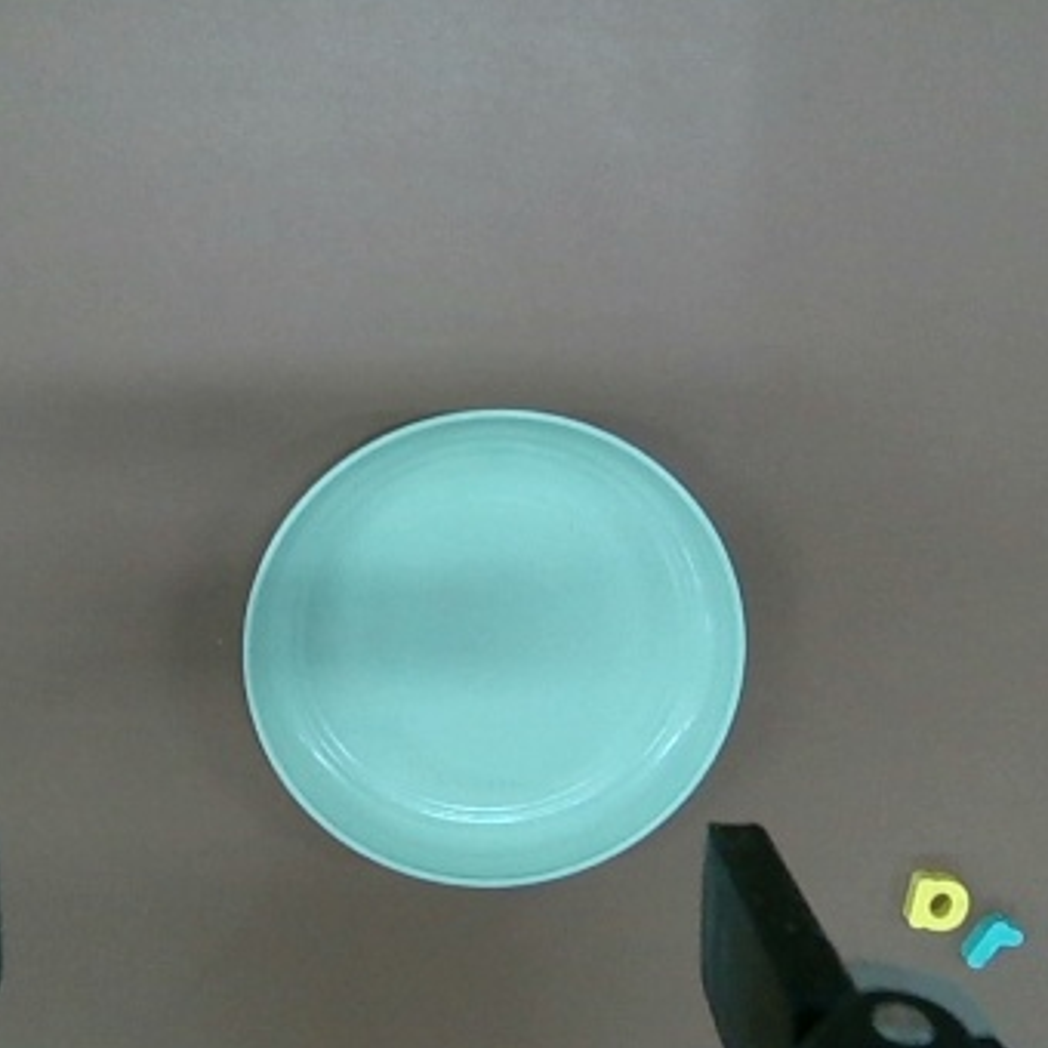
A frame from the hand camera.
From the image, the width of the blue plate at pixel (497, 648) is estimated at 8 inches.
